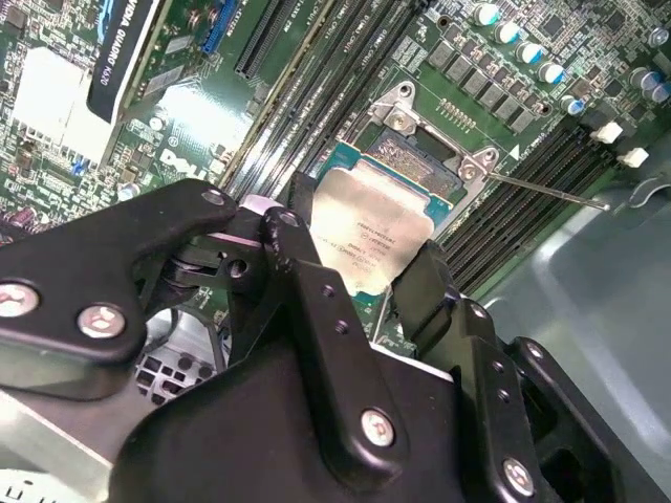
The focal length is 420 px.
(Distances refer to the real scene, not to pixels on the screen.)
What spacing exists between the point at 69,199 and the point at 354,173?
18.8 cm

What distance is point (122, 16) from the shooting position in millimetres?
124

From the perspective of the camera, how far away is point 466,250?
24.4 cm

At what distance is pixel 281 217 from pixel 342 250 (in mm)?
40

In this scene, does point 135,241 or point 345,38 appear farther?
point 345,38

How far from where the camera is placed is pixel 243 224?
11.2cm

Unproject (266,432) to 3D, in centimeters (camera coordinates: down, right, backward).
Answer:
(2.7, -1.0, -6.1)

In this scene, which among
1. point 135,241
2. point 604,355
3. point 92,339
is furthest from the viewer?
point 604,355

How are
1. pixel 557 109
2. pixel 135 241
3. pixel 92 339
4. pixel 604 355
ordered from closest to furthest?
1. pixel 92 339
2. pixel 135 241
3. pixel 604 355
4. pixel 557 109

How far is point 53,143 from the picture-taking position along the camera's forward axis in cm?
21.6

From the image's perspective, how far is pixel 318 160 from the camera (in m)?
0.218

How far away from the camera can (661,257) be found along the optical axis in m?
0.181

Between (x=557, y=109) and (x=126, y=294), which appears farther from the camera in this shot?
(x=557, y=109)

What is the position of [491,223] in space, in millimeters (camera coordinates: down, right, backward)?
(-14, 89, -234)

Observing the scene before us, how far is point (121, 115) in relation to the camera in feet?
0.474

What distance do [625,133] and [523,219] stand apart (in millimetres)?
62

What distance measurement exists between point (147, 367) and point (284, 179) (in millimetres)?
187

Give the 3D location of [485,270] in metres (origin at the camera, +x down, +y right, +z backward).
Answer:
(0.013, 0.092, -0.251)

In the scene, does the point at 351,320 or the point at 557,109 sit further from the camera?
the point at 557,109

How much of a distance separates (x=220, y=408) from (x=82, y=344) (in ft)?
0.069

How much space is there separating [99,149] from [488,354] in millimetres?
210

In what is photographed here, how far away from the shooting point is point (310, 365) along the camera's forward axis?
0.231ft

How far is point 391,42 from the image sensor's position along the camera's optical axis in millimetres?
188
